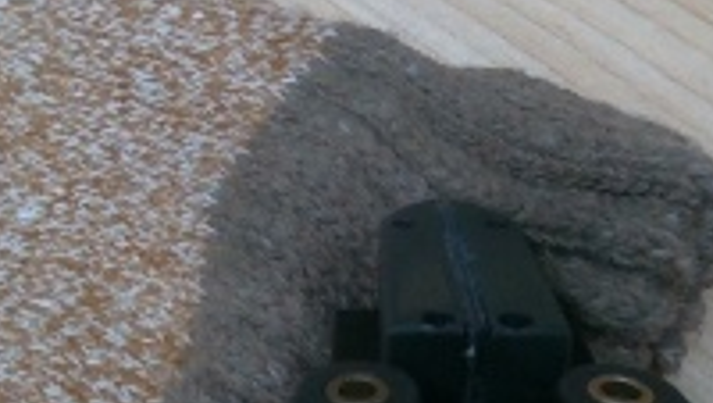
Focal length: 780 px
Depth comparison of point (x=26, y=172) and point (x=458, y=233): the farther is point (x=26, y=172).
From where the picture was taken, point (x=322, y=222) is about 11.1 cm away.
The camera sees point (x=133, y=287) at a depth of 11.6 cm.
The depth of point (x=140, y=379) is 10.5 cm.
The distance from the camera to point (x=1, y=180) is 13.3 cm.
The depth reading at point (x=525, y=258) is 9.0 cm.
